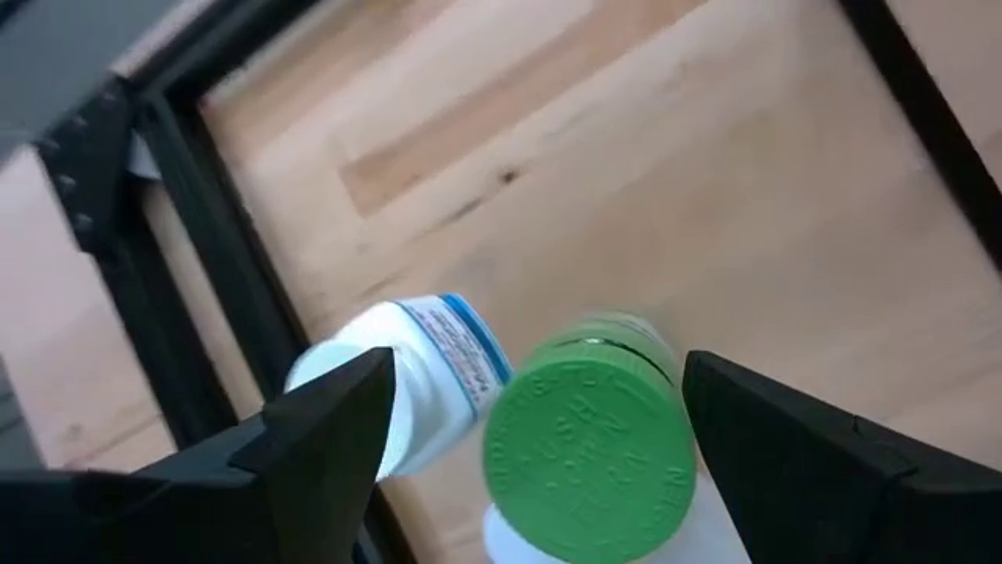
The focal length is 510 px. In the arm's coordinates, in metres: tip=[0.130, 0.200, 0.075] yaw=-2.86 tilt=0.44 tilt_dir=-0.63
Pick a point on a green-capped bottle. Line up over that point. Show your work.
Green-capped bottle: pixel (587, 447)
Going straight down, the gripper lands at: (551, 375)
Offset right in the image ~ 0.009 m
Offset up in the image ~ -0.013 m
Image right, in the arm's axes = (cos(yaw), sin(yaw)) = (cos(-2.86), sin(-2.86)) = (-0.961, -0.278)
Image up, in the arm's axes = (-sin(yaw), cos(yaw)) = (0.278, -0.961)
Move = offset right * image right + offset up * image up = 0.009 * (-0.961, -0.278) + (-0.013) * (0.278, -0.961) = (-0.012, 0.010) m
Target = tip + move = (0.130, 0.200) + (-0.012, 0.010) = (0.118, 0.210) m
Distance to move = sqrt((-0.012)**2 + 0.010**2) = 0.016 m
Lined up already (within 0.02 m)? 0.016 < 0.02, so yes
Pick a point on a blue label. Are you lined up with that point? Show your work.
Blue label: pixel (461, 348)
Going straight down, the gripper lands at: (551, 375)
Offset right in the image ~ -0.040 m
Offset up in the image ~ -0.002 m
Image right, in the arm's axes = (cos(yaw), sin(yaw)) = (cos(-2.86), sin(-2.86)) = (-0.961, -0.278)
Image up, in the arm's axes = (-sin(yaw), cos(yaw)) = (0.278, -0.961)
Move = offset right * image right + offset up * image up = -0.040 * (-0.961, -0.278) + (-0.002) * (0.278, -0.961) = (0.038, 0.013) m
Target = tip + move = (0.130, 0.200) + (0.038, 0.013) = (0.168, 0.213) m
Distance to move = sqrt(0.038**2 + 0.013**2) = 0.040 m
Lined up (within 0.02 m)? 0.040 >= 0.02, so no
